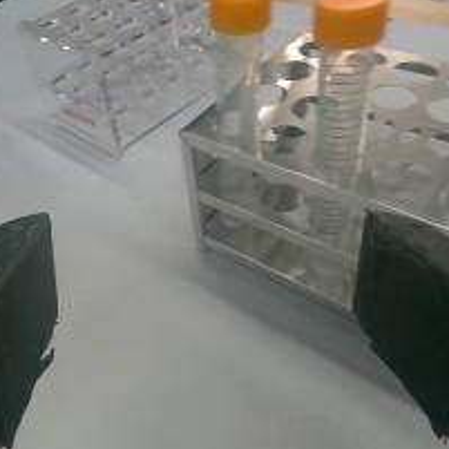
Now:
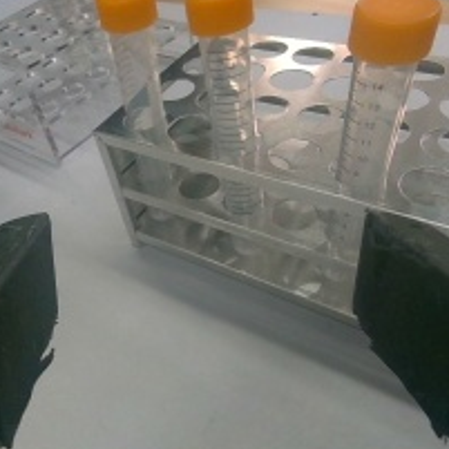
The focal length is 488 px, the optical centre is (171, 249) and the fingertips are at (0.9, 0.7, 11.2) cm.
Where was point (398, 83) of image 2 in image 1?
out of view
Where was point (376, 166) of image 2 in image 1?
out of view
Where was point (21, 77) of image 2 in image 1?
[88, 62]
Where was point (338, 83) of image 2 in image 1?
[446, 105]
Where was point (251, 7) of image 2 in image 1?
[383, 23]
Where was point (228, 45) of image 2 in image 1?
[354, 60]
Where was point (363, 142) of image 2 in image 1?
out of view
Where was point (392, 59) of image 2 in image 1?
out of view
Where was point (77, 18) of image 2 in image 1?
[151, 7]
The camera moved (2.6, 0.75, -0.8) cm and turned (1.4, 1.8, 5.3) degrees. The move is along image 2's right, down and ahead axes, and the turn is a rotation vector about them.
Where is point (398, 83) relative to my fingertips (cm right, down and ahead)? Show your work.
Same point in image 1: out of view, so can't triangulate
Depth ≈ 13.0 cm
Right of the camera = (x - centre x) * depth / focal length = (398 - 171) * 13.0 / 488 = 6.0 cm
Down from the camera = (y - centre y) * depth / focal length = (83 - 249) * 13.0 / 488 = -4.4 cm
Offset = (right, down, depth) - fingertips = (6.0, -4.4, 13.0) - (0.9, 0.7, 11.2) = (5.1, -5.1, 1.8) cm
Between the fingers? no
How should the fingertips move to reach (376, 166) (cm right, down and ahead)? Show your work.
Same point in image 1: out of view, so can't triangulate
Depth ≈ 15.2 cm
Right of the camera = (x - centre x) * depth / focal length = (376 - 171) * 15.2 / 488 = 6.4 cm
Down from the camera = (y - centre y) * depth / focal length = (166 - 249) * 15.2 / 488 = -2.6 cm
Offset = (right, down, depth) - fingertips = (6.4, -2.6, 15.2) - (0.9, 0.7, 11.2) = (5.5, -3.3, 4.0) cm
Between the fingers? no
